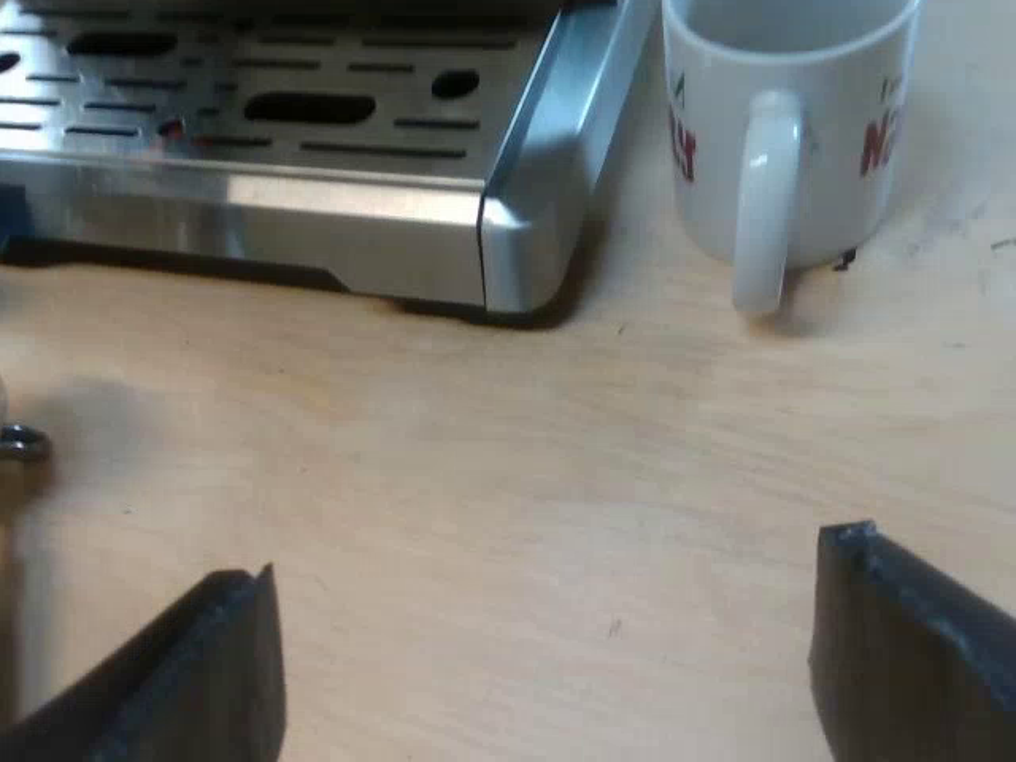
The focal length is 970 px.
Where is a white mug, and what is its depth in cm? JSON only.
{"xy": [778, 127], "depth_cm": 29.3}
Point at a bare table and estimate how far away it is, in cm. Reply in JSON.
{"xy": [477, 508], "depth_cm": 32.9}
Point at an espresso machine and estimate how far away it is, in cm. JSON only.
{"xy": [318, 207], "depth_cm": 35.3}
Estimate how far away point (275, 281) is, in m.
0.41
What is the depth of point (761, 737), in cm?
27.1
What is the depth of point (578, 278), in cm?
38.2
